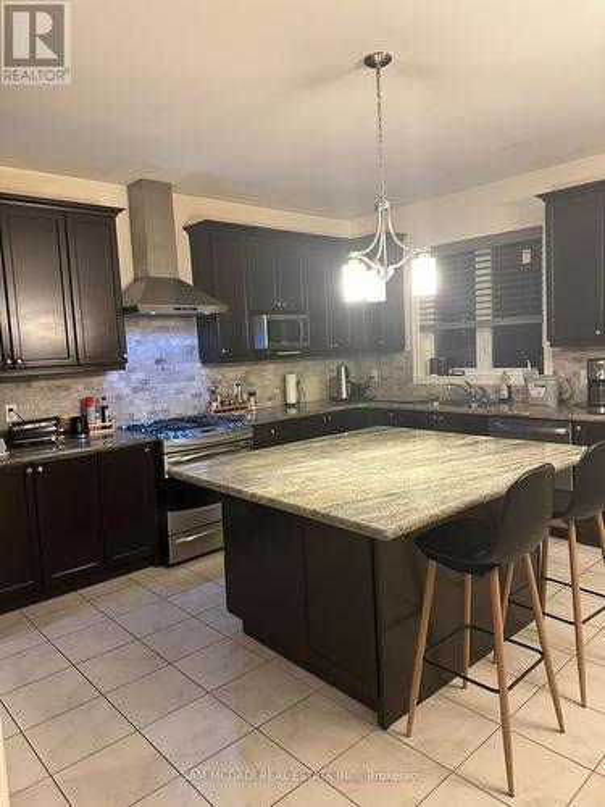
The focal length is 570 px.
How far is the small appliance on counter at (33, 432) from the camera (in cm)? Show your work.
Endpoints: (5, 435), (60, 429)
Actual size ≈ 35.9 cm
Size in pixels = √((60 − 5)² + (435 − 429)²) = 55 px
Distance = focal length × actual size / size in pixels = 570 × 35.9 / 55 = 372.1 cm
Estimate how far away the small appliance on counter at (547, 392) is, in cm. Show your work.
Endpoints: (525, 389), (571, 392)
Actual size ≈ 36.1 cm
Size in pixels = √((571 − 525)² + (392 − 389)²) = 46 px
Distance = focal length × actual size / size in pixels = 570 × 36.1 / 46 = 447.3 cm
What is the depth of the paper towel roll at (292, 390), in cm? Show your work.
Endpoints: (291, 372), (291, 407)
Actual size ≈ 32.5 cm
Size in pixels = 407 − 372 = 35 px
Distance = focal length × actual size / size in pixels = 570 × 32.5 / 35 = 529.3 cm
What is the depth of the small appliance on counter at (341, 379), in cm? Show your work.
Endpoints: (341, 362), (341, 401)
Actual size ≈ 38.5 cm
Size in pixels = 401 − 362 = 39 px
Distance = focal length × actual size / size in pixels = 570 × 38.5 / 39 = 562.7 cm
